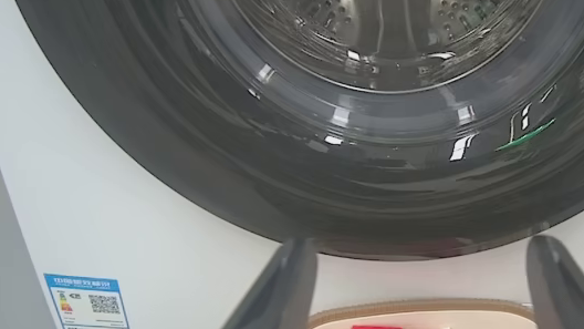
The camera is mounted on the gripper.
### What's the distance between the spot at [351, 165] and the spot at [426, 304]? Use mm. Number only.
175

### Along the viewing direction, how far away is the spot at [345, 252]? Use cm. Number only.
47.5

